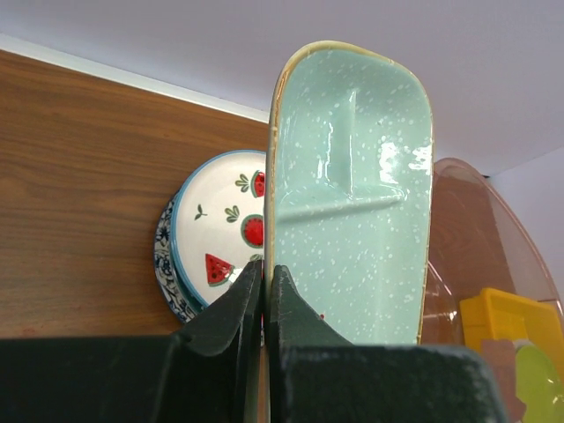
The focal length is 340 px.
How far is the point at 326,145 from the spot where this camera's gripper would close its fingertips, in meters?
0.07

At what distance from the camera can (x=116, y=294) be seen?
0.34 meters

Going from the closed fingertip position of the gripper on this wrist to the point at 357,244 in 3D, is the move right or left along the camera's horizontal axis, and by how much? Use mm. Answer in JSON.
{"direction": "right", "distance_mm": 48}

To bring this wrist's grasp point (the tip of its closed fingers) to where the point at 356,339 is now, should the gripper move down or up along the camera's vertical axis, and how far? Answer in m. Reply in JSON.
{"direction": "down", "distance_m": 0.049}

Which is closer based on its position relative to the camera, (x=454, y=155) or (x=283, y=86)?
(x=283, y=86)

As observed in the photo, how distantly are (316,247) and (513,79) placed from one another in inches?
21.43

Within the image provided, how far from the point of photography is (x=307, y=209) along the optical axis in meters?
0.17

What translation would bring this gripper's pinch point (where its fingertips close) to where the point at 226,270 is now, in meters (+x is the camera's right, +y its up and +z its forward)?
(-0.058, -0.037, 0.223)

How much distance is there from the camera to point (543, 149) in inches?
30.23

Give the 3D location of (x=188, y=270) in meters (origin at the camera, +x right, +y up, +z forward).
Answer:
(-0.100, -0.057, 0.345)

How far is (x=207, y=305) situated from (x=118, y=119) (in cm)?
24.5

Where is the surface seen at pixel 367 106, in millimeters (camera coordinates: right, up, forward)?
(43, 58, 185)

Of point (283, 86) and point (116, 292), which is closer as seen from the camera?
point (283, 86)

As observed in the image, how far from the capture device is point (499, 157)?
78.8cm

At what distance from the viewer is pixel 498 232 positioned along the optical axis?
0.53m

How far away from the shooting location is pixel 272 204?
13.4 cm

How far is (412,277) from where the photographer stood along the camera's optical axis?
0.704 feet

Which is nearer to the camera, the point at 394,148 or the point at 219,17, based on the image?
the point at 394,148

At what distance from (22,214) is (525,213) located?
0.95m

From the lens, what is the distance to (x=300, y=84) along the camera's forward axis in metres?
0.15

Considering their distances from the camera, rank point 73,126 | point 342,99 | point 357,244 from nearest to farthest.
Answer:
point 342,99
point 357,244
point 73,126

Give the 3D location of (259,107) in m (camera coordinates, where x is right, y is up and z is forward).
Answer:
(-0.044, 0.168, 0.536)

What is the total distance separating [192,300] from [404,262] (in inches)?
8.67

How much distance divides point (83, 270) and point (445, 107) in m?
0.59

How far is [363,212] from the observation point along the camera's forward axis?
197 millimetres

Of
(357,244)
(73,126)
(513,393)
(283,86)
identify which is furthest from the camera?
(513,393)

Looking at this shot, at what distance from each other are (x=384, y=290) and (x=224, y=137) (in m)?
0.34
